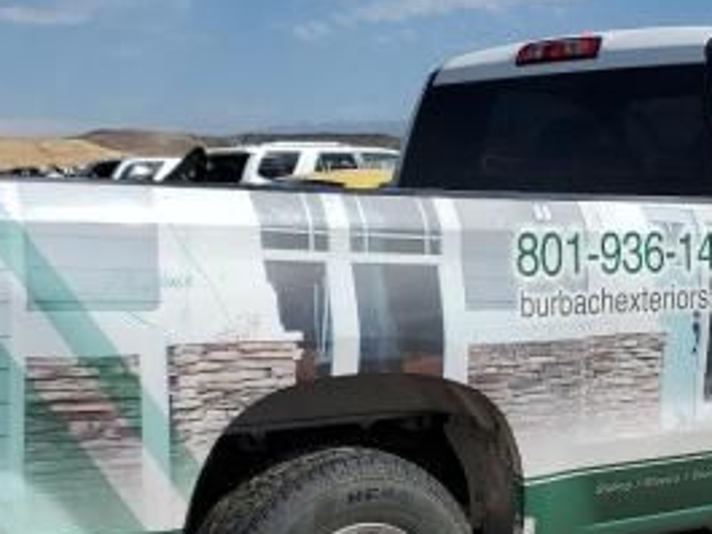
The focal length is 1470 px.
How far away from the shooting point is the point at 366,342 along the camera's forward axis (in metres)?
3.61

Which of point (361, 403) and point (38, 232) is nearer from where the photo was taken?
point (38, 232)

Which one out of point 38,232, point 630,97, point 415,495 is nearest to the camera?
point 38,232

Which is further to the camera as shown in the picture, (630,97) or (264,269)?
(630,97)

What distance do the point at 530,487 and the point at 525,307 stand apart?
51 cm

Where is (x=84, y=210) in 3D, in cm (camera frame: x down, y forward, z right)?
(-12, 321, -58)

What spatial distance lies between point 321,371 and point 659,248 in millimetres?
1225

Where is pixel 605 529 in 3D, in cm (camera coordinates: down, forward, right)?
(77, 426, 74)

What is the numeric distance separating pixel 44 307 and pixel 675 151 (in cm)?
247

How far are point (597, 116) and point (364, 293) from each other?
182 centimetres

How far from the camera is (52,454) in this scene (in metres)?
3.20

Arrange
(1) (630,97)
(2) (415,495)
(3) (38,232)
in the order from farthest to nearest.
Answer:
(1) (630,97), (2) (415,495), (3) (38,232)

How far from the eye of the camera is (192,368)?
3340 mm

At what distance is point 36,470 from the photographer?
3.19 meters

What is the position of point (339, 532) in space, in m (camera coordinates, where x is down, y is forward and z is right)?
(0.67, 3.64, -0.04)

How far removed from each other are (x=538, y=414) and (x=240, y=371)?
3.24 ft

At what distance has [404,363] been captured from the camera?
12.1 feet

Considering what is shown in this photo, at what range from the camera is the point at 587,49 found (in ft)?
17.1

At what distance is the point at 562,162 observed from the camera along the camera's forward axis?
17.1 feet

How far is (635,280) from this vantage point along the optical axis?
13.7 feet

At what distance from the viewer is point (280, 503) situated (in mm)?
3536

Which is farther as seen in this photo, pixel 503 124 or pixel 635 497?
pixel 503 124

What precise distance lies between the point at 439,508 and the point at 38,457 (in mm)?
1125
